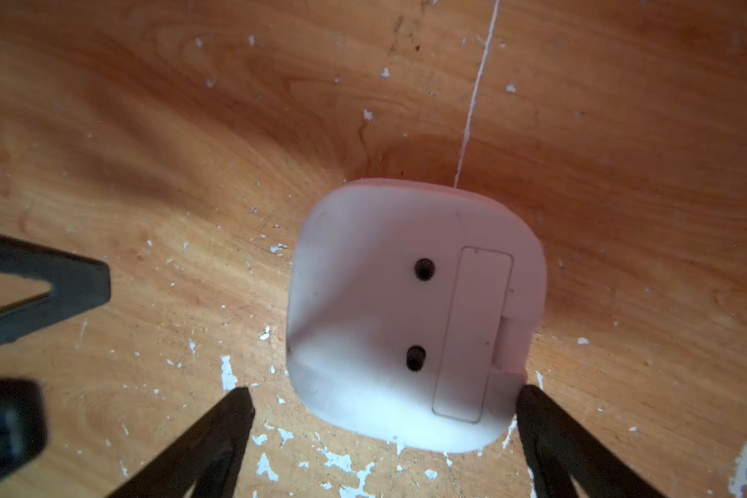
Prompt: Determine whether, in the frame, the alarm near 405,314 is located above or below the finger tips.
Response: Above.

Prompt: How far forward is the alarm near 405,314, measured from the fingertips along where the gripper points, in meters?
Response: Around 0.013 m.

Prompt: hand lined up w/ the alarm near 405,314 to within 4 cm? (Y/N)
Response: Y.

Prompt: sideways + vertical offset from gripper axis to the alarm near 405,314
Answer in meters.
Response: 0.006 m right and 0.025 m up.

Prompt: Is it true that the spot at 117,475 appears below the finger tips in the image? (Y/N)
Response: Y.

